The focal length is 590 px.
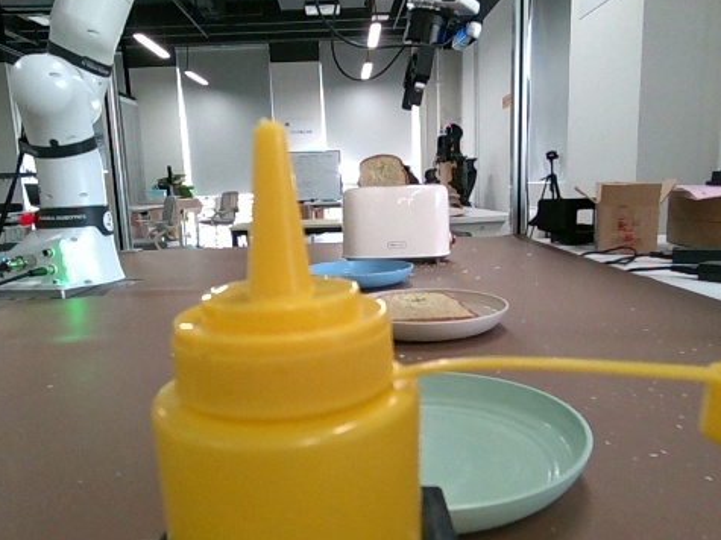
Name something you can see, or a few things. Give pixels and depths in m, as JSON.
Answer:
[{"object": "upright yellow squeeze bottle", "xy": [290, 436], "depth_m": 0.087}]

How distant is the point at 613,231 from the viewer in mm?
1350

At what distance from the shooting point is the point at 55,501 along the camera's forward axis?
0.32m

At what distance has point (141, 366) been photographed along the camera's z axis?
0.58 m

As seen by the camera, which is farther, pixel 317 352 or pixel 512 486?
pixel 512 486

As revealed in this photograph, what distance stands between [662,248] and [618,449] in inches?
48.07

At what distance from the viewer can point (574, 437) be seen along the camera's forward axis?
13.24 inches

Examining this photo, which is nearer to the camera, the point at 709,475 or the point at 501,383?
the point at 709,475

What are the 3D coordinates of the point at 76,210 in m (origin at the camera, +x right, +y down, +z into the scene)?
(-0.498, -0.105, 1.033)

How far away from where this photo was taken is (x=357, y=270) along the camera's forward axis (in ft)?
3.55

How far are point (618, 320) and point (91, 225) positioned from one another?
876 mm

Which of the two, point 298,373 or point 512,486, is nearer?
point 298,373

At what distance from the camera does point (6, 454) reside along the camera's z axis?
1.264 feet

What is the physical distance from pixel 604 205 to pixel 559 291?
56.0 cm

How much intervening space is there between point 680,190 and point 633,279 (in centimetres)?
53.4

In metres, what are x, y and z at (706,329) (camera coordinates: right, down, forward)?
(0.383, 0.066, 0.642)

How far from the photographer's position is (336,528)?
0.298 feet

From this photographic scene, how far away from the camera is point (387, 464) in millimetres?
96
